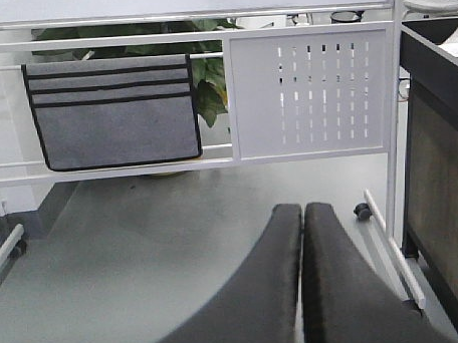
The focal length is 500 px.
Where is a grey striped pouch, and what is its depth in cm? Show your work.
Location: (122, 111)
Edge pixels: (33, 119), (195, 104)
Size in the image = sqrt((195 - 33)**2 + (119 - 104)**2) = 163 px
Physical size ~ 40.4 cm
Depth = focal length * physical size / size in the image = 500 * 40.4 / 163 = 123.9 cm
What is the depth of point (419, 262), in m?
1.553
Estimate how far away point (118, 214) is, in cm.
193.7
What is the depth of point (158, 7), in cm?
121.9
